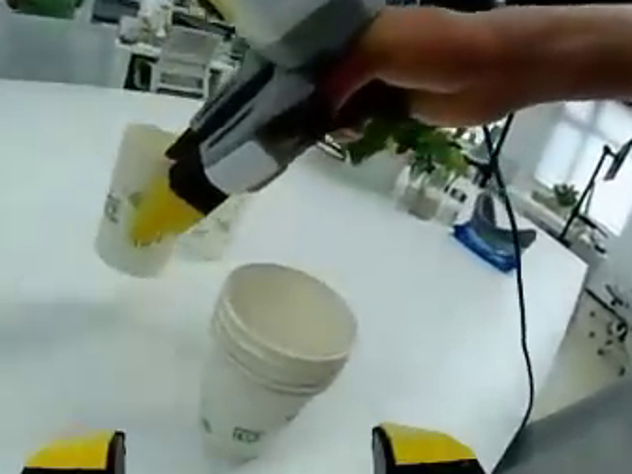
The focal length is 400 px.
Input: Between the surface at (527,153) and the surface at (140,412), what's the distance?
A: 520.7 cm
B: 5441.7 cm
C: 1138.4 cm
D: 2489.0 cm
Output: A
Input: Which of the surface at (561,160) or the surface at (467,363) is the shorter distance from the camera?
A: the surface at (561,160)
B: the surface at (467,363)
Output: B
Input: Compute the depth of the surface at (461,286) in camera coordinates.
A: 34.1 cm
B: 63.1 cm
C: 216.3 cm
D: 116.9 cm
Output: B
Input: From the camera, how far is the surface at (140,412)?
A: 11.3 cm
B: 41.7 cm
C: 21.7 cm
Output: C
